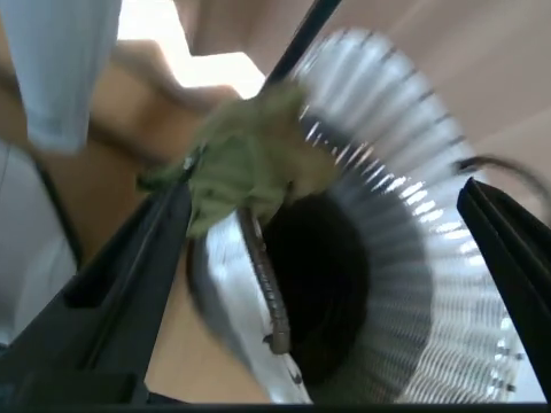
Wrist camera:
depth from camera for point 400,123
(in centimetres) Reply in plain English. The camera sees point 400,123 at a depth of 50.3 cm.
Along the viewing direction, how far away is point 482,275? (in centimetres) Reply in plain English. From the lens, point 482,275 is about 48.1 cm away.
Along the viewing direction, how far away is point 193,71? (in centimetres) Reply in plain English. The distance from the camera to point 193,71 comes out to 80.5 cm.
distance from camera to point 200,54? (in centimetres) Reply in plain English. From the lens, point 200,54 is about 79.6 cm away.
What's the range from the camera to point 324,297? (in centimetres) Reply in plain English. Seen from the camera, point 324,297 lies at a depth of 75.1 cm.
